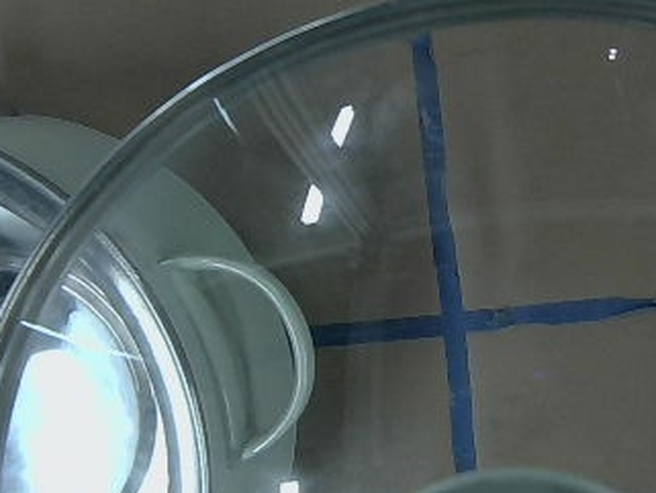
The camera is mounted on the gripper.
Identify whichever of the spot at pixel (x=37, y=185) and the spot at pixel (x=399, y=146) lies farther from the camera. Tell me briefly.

My answer is the spot at pixel (x=399, y=146).

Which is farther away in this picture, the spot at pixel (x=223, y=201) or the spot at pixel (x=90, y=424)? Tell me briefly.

The spot at pixel (x=223, y=201), it's more distant.

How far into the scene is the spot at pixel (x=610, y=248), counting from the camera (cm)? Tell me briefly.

That's 40.4cm.

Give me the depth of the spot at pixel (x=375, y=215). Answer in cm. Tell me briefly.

It's 42.4cm away.

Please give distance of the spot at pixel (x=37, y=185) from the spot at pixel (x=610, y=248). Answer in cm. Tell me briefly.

The distance is about 23.4cm.

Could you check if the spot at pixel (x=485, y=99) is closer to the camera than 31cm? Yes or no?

no

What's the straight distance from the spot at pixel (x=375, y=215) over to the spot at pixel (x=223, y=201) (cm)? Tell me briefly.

It's about 6.9cm.

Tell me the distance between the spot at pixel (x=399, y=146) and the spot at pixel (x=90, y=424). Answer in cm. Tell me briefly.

About 17.2cm.

